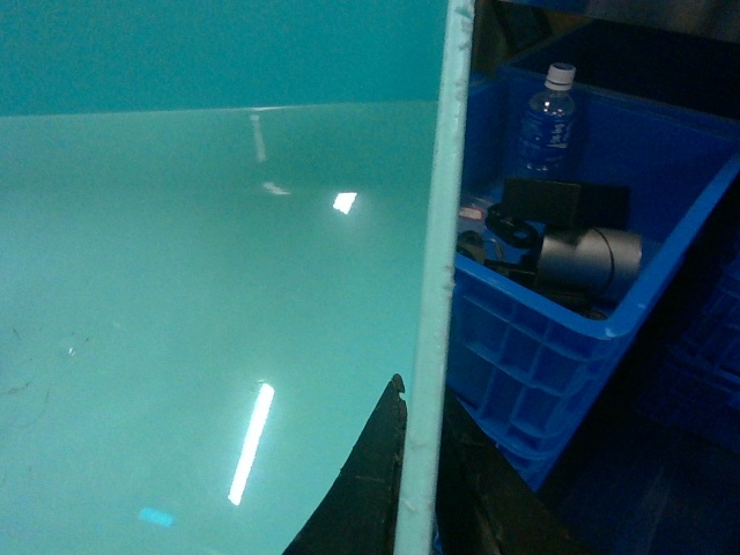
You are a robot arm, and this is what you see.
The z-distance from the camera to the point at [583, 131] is 64.2 centimeters.
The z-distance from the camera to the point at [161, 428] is 15.8 centimeters.
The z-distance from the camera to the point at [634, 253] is 49.4 centimeters.
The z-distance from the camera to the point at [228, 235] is 17.6 centimeters.
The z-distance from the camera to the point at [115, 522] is 14.9 centimeters.
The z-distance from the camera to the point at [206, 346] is 16.5 centimeters.
